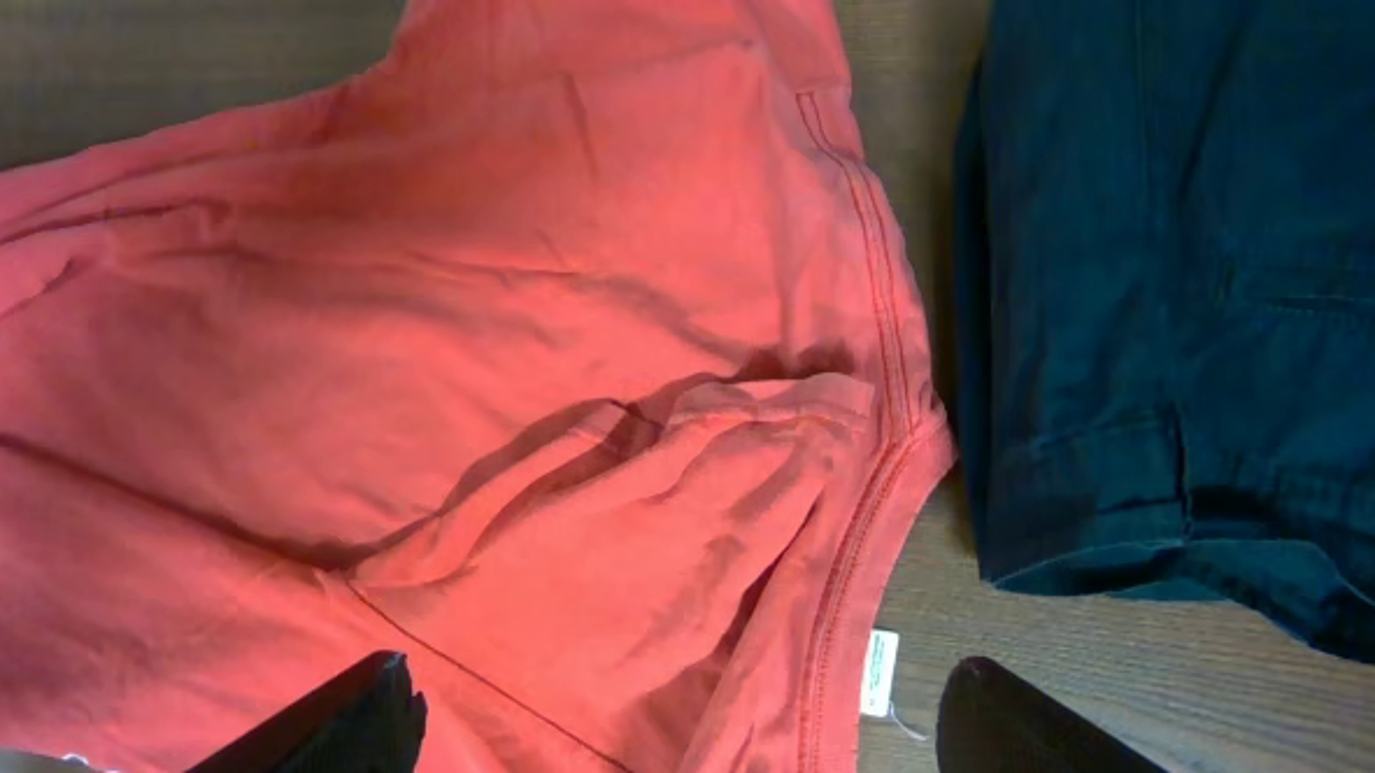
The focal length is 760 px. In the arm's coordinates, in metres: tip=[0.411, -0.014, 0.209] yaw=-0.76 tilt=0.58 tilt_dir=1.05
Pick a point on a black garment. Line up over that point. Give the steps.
Black garment: pixel (1192, 254)
Going straight down, the gripper lands at: (760, 576)
Error right in the picture ~ 0.149 m
Error up in the picture ~ 0.113 m
Picture right, in the arm's axes = (cos(yaw), sin(yaw)) = (cos(-0.76), sin(-0.76)) = (0.725, -0.689)
Picture up, in the arm's axes = (-sin(yaw), cos(yaw)) = (0.689, 0.725)
Move = error right * picture right + error up * picture up = 0.149 * (0.725, -0.689) + 0.113 * (0.689, 0.725) = (0.186, -0.021) m
Goal = tip + move = (0.411, -0.014) + (0.186, -0.021) = (0.597, -0.035) m
Distance to move = sqrt(0.186**2 + (-0.021)**2) = 0.187 m
Already lined up (within 0.02 m)? 0.187 >= 0.02, so no
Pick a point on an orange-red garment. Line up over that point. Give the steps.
Orange-red garment: pixel (433, 348)
Going straight down, the gripper lands at: (760, 576)
Error right in the picture ~ -0.147 m
Error up in the picture ~ 0.098 m
Picture right, in the arm's axes = (cos(yaw), sin(yaw)) = (cos(-0.76), sin(-0.76)) = (0.725, -0.689)
Picture up, in the arm's axes = (-sin(yaw), cos(yaw)) = (0.689, 0.725)
Move = error right * picture right + error up * picture up = -0.147 * (0.725, -0.689) + 0.098 * (0.689, 0.725) = (-0.039, 0.172) m
Goal = tip + move = (0.411, -0.014) + (-0.039, 0.172) = (0.372, 0.158) m
Distance to move = sqrt((-0.039)**2 + 0.172**2) = 0.176 m
Already lined up (within 0.02 m)? 0.176 >= 0.02, so no
